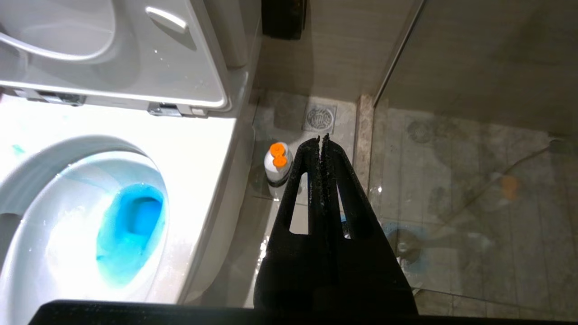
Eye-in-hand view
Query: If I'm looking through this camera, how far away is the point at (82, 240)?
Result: Approx. 572 millimetres.
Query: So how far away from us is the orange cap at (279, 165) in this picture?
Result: Approx. 619 millimetres.
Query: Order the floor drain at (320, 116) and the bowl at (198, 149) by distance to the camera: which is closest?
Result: The bowl.
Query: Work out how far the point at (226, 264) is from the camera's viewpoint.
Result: Approx. 815 millimetres.
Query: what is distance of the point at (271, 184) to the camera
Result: Approx. 731 millimetres.
